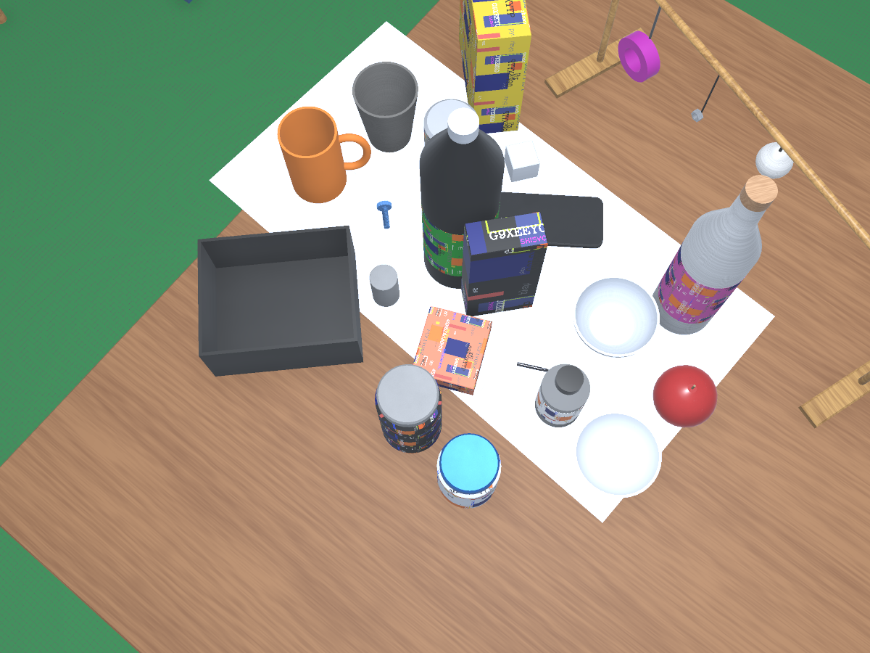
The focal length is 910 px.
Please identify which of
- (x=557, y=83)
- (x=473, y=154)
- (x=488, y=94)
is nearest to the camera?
(x=473, y=154)

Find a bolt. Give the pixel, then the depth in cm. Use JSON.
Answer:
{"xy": [384, 209], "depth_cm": 116.2}

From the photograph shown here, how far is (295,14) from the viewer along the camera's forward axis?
2.228 metres

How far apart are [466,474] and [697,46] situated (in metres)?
0.541

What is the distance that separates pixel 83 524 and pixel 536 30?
34.41 inches

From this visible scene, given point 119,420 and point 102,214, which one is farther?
point 102,214

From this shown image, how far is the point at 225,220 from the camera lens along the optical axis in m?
2.039

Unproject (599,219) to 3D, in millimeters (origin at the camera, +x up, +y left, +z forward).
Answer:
(137, -210, 1160)

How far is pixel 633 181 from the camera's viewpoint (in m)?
1.188

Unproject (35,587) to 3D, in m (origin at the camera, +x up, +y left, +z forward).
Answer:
(-0.509, 0.779, 1.772)

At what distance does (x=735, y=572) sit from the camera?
3.342 feet

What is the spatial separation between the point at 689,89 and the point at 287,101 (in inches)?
45.80

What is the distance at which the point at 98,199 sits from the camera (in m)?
2.060

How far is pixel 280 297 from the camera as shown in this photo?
1133mm

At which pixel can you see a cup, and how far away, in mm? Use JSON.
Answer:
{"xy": [386, 99], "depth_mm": 1190}

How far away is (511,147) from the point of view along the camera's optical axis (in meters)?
1.166

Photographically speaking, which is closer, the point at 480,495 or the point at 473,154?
the point at 473,154

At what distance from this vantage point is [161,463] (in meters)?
1.066

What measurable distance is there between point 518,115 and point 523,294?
0.838ft
